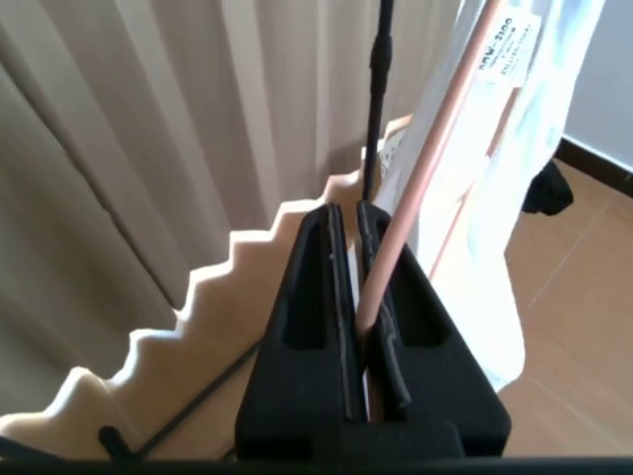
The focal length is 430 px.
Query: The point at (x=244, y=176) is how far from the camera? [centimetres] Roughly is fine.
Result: The point at (x=244, y=176) has a depth from the camera of 112 cm.
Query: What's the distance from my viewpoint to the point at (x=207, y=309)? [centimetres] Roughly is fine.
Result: The point at (x=207, y=309) appears at a camera distance of 132 cm.
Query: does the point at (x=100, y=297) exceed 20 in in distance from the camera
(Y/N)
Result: Y
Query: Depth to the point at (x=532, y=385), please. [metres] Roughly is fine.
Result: From the lens, the point at (x=532, y=385) is about 1.25 m away.
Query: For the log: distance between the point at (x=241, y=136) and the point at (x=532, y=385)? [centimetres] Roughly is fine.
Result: The vector from the point at (x=241, y=136) to the point at (x=532, y=385) has a length of 108 cm.
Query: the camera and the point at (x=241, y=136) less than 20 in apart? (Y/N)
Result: N
